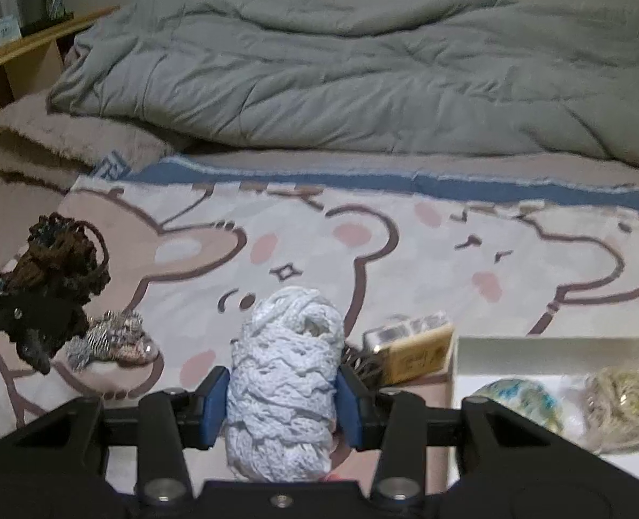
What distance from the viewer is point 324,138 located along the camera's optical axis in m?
0.68

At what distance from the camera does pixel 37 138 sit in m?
0.62

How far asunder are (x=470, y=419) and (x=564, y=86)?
2.554 ft

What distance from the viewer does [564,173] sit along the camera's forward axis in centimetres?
58.5

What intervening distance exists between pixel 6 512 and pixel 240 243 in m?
0.45

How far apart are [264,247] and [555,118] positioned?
0.58 metres

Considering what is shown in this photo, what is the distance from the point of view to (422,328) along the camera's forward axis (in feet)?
1.02

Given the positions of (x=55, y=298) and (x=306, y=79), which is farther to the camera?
(x=306, y=79)

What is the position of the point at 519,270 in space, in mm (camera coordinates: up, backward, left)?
(-10, -413, -226)

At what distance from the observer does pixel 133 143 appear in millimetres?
677

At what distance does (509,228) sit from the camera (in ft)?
1.53

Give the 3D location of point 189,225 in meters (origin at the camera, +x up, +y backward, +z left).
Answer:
(0.047, -0.523, 0.176)

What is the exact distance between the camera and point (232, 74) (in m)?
0.68

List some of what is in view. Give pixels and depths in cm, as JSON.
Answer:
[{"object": "yellow packet", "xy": [419, 354], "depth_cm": 31.0}, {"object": "white yarn skein", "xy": [285, 386], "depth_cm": 12.3}, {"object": "blue-green ball", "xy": [523, 400], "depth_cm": 26.5}, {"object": "grey duvet", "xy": [357, 81], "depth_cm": 68.5}, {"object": "white box", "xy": [571, 349], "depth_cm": 28.7}]

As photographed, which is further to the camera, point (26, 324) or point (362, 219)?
point (362, 219)

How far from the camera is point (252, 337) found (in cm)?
13.9

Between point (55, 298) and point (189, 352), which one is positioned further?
point (189, 352)

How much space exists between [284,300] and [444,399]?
228 millimetres
